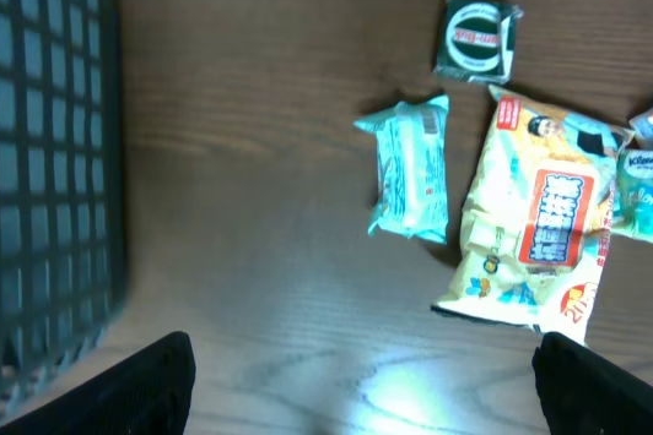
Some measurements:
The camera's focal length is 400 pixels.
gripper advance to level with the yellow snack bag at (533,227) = 22.0 centimetres
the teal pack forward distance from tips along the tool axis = 23.7 centimetres
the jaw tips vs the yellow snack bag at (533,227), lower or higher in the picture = lower
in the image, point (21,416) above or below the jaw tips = below
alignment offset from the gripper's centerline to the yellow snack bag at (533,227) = right: 14.2 centimetres, down: 8.1 centimetres
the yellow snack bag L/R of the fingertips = right
